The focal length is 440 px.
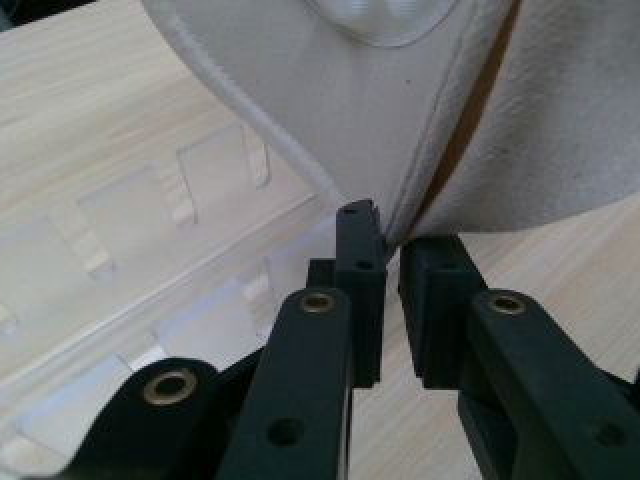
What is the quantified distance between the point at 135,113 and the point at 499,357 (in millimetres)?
287

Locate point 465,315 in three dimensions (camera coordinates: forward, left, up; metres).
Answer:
(0.081, -0.028, -0.014)

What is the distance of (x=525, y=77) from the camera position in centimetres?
6.8

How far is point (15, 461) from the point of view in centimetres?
12.8

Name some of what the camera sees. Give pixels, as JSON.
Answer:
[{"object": "clear slotted acrylic rack", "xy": [107, 301]}]

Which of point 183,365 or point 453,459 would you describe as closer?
point 183,365

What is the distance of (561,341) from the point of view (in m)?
0.063

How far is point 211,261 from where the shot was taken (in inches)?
8.64

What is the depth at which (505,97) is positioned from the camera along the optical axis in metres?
0.070

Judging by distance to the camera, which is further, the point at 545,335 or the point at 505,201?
the point at 505,201

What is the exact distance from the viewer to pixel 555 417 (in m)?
0.049

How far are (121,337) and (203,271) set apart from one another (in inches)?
1.78

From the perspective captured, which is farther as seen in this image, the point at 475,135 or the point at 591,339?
the point at 591,339

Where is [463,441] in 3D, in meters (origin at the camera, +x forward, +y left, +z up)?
(0.167, -0.057, -0.080)

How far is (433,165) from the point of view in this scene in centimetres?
8.7

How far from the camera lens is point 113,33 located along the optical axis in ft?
1.132

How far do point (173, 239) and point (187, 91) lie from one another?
0.477 ft

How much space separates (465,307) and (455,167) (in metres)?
0.028
